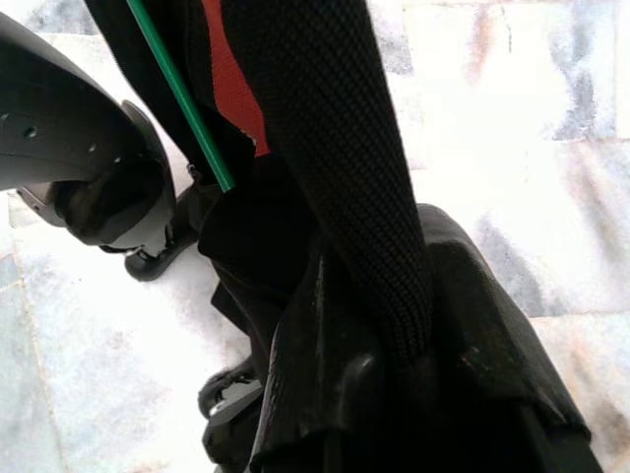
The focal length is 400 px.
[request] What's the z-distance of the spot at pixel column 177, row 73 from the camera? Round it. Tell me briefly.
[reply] Estimated at 12 centimeters.
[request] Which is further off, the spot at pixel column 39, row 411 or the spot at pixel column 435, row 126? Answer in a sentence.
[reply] The spot at pixel column 435, row 126 lies farther out.
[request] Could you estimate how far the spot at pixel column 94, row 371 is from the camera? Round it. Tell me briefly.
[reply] Depth: 60 centimeters.
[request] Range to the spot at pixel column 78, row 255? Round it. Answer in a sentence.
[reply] I'd estimate 62 centimeters.
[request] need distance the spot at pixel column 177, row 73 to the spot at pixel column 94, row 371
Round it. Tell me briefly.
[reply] Somewhere around 62 centimeters.
